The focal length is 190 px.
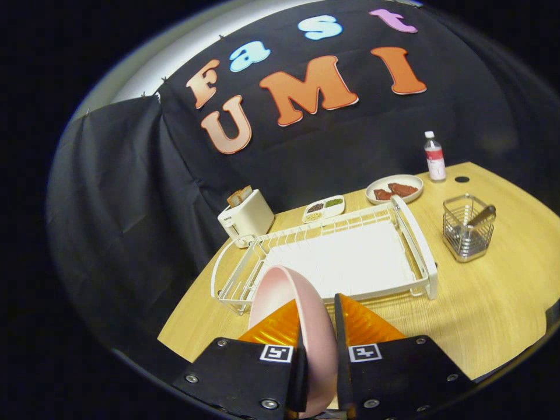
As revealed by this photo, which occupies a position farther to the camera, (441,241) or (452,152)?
(452,152)

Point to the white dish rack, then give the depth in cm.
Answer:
(426, 269), 18.3 cm

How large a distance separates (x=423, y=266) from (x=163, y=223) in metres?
1.086

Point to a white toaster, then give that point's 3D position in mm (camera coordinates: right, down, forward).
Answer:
[247,217], at (-110, 27, 635)

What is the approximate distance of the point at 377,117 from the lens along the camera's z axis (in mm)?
583

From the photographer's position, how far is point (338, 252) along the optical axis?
16.51 inches

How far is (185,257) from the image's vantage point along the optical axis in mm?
943

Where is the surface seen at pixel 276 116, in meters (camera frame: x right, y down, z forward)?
(-0.035, -0.456, 0.734)

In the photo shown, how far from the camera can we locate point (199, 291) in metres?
0.542

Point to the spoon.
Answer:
(482, 217)

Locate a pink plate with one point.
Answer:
[286,297]

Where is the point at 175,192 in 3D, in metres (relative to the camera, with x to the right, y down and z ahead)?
(-0.613, -0.120, 0.985)

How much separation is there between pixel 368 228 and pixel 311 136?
50.3 cm

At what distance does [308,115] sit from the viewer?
686 mm

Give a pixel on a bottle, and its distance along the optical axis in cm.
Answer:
(434, 156), 42.1 cm

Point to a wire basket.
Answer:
(466, 233)

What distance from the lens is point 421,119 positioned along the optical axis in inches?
19.94

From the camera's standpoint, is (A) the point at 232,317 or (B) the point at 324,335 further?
(A) the point at 232,317

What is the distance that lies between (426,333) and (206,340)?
0.439m

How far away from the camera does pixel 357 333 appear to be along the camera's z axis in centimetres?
7.6

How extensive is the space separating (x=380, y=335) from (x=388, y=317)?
0.687 ft

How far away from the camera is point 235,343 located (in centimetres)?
6.9
